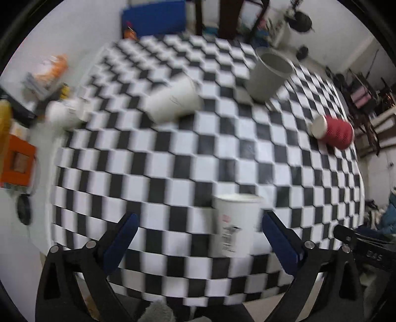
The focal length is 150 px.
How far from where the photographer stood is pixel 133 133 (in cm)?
26.3

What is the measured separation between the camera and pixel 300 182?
0.883 feet

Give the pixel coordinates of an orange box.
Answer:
[17,161]

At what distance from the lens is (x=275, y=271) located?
8.82 inches

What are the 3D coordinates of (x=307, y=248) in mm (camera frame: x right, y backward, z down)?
(61, -60, 46)

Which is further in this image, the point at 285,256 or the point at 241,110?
the point at 241,110

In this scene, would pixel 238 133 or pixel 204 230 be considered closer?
pixel 204 230

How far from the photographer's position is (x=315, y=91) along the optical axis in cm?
34.6

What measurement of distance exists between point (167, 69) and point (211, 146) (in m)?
0.224

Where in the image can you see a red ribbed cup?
(333,131)

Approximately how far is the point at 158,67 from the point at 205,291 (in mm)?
492

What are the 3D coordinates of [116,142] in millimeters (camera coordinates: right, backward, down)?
(-159, -256, -48)

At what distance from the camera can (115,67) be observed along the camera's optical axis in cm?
29.9

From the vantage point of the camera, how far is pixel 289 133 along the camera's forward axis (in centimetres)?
29.1

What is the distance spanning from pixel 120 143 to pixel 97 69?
286mm

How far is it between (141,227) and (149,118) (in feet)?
0.659

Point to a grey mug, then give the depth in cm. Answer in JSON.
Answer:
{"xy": [268, 74], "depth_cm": 21.5}

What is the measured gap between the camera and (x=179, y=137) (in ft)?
0.878

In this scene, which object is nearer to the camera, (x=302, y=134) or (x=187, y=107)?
(x=187, y=107)

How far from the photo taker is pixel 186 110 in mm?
238
